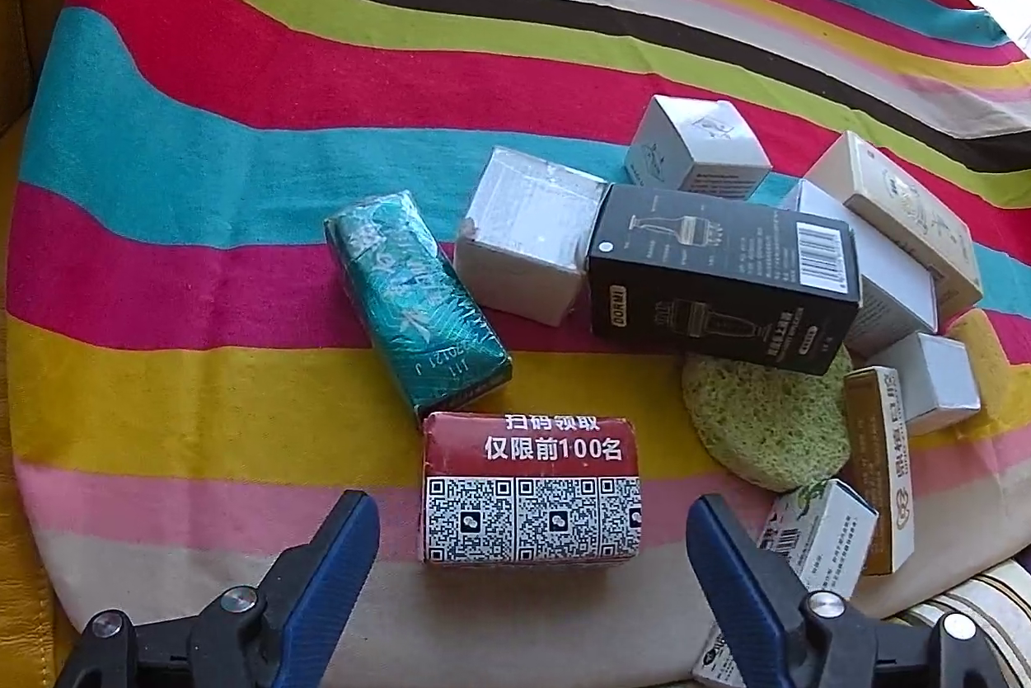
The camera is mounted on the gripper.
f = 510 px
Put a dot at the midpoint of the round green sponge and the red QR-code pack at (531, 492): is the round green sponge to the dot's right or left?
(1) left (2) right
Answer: 2
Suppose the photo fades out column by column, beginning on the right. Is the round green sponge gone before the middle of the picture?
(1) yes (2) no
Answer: 1
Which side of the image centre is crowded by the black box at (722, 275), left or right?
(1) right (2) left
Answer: 1
